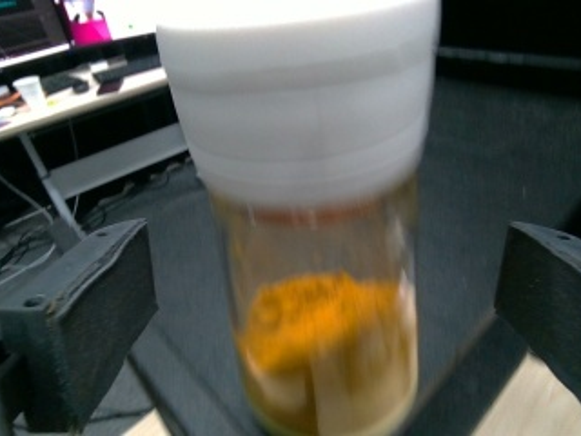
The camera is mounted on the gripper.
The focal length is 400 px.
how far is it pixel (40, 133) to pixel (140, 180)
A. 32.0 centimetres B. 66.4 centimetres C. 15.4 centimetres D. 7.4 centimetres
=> B
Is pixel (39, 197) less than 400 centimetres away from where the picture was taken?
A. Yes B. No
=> A
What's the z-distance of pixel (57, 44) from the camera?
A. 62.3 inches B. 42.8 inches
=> A
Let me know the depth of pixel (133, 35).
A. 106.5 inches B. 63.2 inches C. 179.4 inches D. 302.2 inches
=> B
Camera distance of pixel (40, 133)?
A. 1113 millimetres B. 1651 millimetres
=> B
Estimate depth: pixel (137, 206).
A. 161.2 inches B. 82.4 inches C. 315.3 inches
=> B
